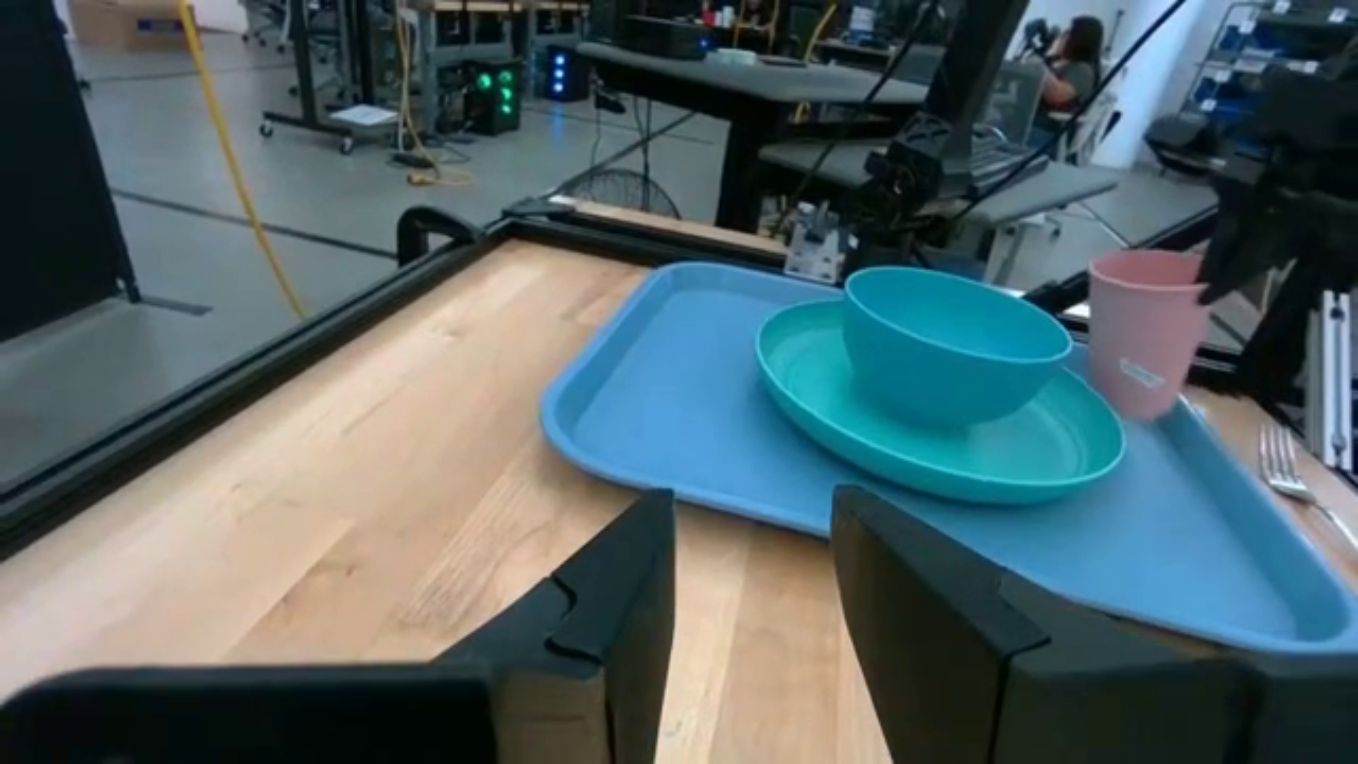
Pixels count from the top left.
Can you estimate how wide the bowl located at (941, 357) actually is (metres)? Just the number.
0.132
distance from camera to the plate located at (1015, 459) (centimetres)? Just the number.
45.7
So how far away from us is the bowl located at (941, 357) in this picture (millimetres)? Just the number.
413
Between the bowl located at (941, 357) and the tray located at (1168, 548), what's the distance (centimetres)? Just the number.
17.6
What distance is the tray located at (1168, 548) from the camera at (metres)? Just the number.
0.406
